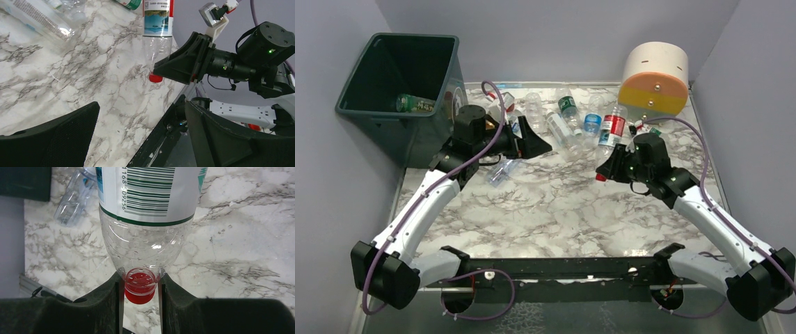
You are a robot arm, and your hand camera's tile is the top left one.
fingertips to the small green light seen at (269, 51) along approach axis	12.2 cm
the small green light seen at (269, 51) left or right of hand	Right
